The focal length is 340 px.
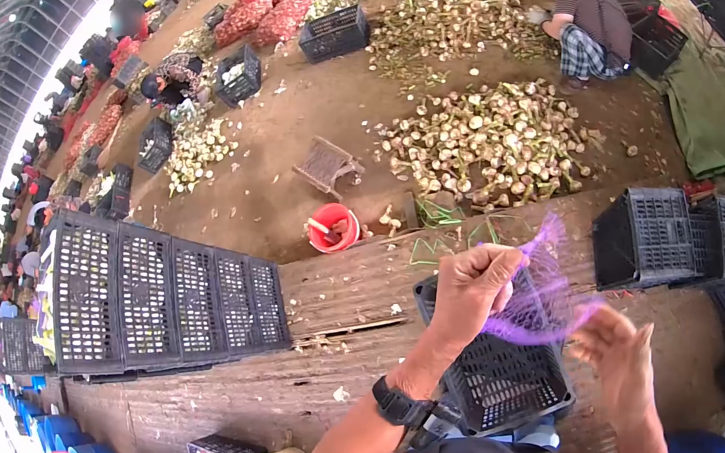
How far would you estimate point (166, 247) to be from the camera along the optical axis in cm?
103.5

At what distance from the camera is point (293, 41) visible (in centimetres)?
246.8

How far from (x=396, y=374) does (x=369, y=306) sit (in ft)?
3.669

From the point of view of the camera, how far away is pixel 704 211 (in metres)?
0.695

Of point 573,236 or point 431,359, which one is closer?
point 431,359

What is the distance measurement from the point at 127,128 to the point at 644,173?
4.880 meters

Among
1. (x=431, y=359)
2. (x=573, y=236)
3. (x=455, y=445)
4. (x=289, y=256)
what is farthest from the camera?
(x=289, y=256)

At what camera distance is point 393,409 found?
1.047 feet

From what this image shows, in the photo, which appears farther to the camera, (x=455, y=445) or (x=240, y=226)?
(x=240, y=226)

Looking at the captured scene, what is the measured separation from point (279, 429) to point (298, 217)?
44.81 inches

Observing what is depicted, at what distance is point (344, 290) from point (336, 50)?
5.373ft

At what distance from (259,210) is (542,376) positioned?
173.4 centimetres

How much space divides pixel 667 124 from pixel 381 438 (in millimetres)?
2112

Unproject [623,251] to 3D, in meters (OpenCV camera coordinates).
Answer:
(0.817, 0.059, 0.824)

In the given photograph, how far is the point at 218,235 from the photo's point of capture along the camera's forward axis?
201.9 cm

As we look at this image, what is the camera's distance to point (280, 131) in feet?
6.850

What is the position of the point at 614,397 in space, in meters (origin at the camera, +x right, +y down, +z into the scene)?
(0.267, 0.183, 0.250)

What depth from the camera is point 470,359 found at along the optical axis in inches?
36.45

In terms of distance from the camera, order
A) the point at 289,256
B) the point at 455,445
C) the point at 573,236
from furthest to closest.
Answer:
the point at 289,256 → the point at 573,236 → the point at 455,445

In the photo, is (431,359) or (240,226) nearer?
(431,359)

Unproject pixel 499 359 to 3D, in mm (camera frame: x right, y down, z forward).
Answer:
(407, 402, 897)

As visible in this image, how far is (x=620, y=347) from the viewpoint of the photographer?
277 millimetres

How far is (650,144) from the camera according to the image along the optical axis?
1.261 meters
